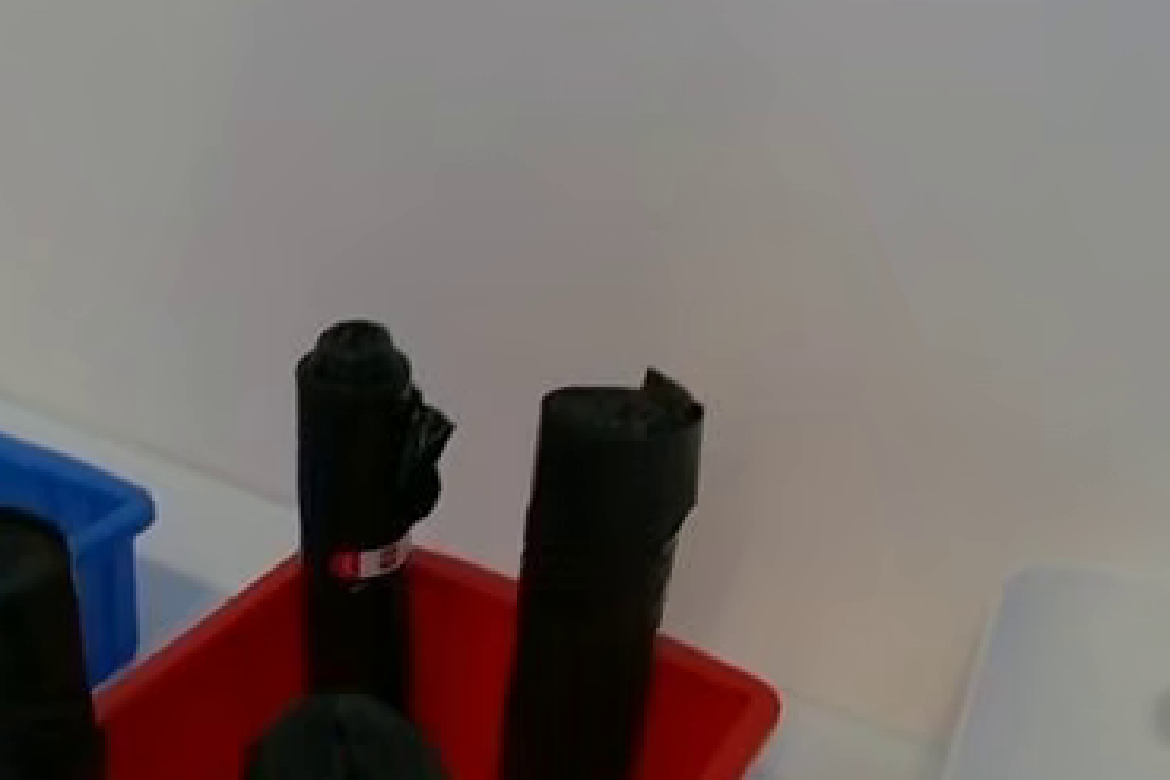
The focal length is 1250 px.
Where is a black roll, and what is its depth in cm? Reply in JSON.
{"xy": [619, 451], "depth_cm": 34.9}
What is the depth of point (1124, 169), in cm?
37.8
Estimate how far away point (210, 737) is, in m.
0.427
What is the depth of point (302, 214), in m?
0.552
